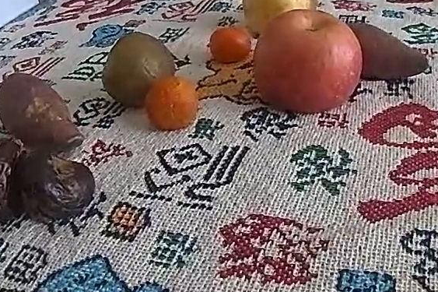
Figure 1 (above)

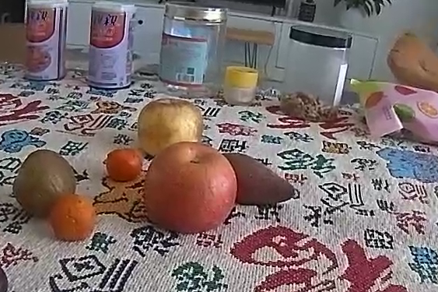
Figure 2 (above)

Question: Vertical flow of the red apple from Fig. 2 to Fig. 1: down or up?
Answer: up

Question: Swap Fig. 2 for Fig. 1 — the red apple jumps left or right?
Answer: right

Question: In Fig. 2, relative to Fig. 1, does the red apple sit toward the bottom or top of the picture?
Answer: bottom

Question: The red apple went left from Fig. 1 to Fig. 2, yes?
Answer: yes

